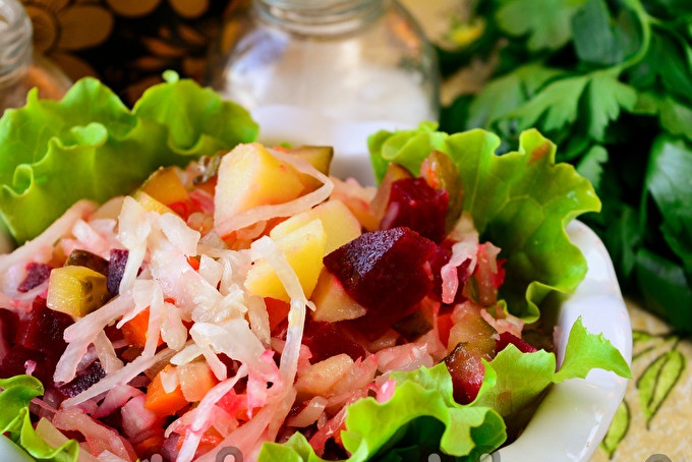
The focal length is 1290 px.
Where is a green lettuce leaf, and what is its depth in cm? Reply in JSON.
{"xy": [509, 204], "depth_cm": 27.9}
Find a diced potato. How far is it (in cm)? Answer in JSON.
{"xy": [329, 220], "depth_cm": 25.2}
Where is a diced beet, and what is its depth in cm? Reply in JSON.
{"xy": [384, 275], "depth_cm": 24.1}
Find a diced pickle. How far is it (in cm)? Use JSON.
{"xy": [446, 181], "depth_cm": 27.0}
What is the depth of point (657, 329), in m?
0.334
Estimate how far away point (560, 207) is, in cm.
27.0
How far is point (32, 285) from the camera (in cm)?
25.6
